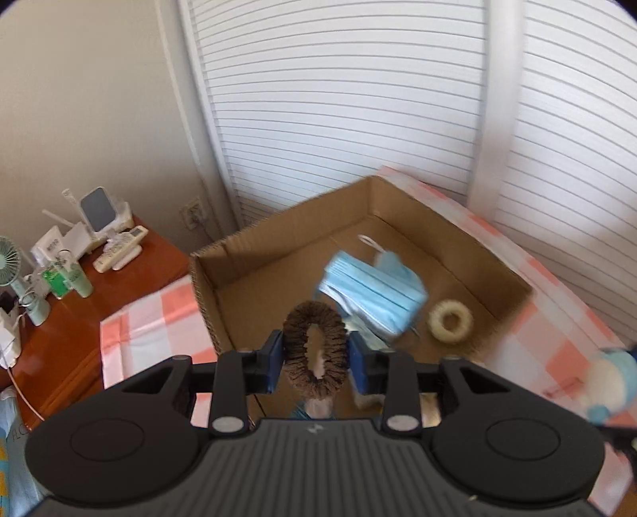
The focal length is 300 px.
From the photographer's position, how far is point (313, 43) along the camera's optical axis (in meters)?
0.420

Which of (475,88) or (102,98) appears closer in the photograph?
(475,88)

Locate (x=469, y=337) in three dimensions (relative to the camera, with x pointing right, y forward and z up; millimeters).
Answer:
(151, 252, -66)

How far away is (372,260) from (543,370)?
236mm

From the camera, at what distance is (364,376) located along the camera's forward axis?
0.096 m

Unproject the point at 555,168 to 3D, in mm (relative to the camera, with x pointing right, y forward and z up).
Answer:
(327, 282, 135)

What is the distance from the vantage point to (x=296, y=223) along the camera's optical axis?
343 mm

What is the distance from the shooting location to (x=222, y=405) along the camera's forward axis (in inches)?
2.64

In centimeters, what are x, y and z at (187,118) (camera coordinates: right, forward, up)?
(-36.3, 71.3, 42.9)

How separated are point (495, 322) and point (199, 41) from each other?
2.827 feet

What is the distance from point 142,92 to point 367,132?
59.5 cm

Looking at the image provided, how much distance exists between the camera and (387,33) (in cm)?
33.5

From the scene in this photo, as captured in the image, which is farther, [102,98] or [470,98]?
[102,98]

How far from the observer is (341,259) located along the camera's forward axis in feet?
0.805

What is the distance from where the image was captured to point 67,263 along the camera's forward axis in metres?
0.394

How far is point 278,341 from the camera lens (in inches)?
5.04

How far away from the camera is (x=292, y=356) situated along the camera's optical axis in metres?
0.136

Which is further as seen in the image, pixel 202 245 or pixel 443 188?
pixel 202 245

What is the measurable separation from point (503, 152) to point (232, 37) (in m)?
0.601

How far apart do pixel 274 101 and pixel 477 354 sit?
2.020ft

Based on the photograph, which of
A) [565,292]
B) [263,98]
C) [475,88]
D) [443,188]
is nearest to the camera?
[565,292]

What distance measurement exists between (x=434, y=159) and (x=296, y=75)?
31.2cm

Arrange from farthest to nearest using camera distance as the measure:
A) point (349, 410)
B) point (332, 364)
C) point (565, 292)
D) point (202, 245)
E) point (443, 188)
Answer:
point (202, 245), point (443, 188), point (565, 292), point (349, 410), point (332, 364)
